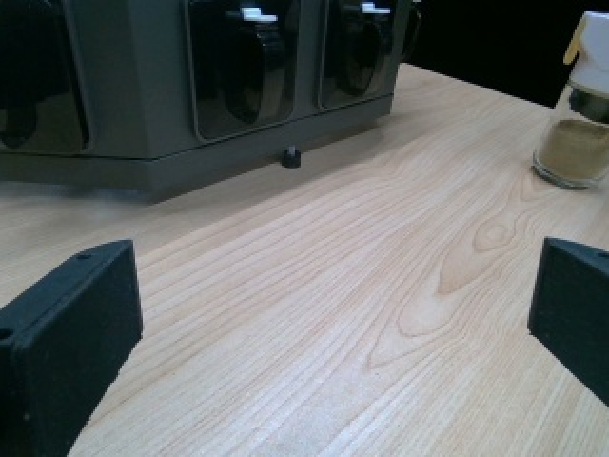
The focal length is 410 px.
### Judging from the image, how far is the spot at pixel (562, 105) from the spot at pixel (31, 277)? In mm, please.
~410 millimeters.

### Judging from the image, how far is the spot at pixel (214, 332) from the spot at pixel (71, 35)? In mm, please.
~167 millimeters.

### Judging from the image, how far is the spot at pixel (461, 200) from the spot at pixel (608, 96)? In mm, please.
~134 millimeters.

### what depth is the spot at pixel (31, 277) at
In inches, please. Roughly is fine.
~8 inches.

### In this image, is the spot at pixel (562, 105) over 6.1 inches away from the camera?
Yes.

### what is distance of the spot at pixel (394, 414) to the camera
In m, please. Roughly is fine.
~0.17 meters.

